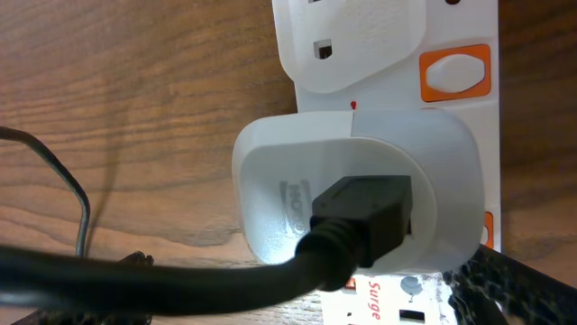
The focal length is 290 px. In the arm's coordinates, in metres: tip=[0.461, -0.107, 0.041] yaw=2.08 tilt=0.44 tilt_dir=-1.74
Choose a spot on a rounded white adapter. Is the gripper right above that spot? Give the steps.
Rounded white adapter: pixel (299, 150)
Spot straight below the gripper: (322, 218)
Gap right in the picture ≈ 0.009 m (measured parallel to the ground, though from here the point appears left of the landing spot)
Gap up in the picture ≈ 0.040 m
Picture right, in the arm's axes = (cos(yaw), sin(yaw)) = (cos(2.08), sin(2.08)) = (-0.487, 0.873)
Picture up, in the arm's axes = (-sin(yaw), cos(yaw)) = (-0.873, -0.487)
Move = gap right * picture right + gap up * picture up = 0.009 * (-0.487, 0.873) + 0.040 * (-0.873, -0.487) = (-0.039, -0.012) m
Target = tip + move = (0.461, -0.107) + (-0.039, -0.012) = (0.422, -0.119) m
Distance to move = sqrt((-0.039)^2 + (-0.012)^2) = 0.041 m
Lined up (within 0.02 m)? 0.041 >= 0.02, so no
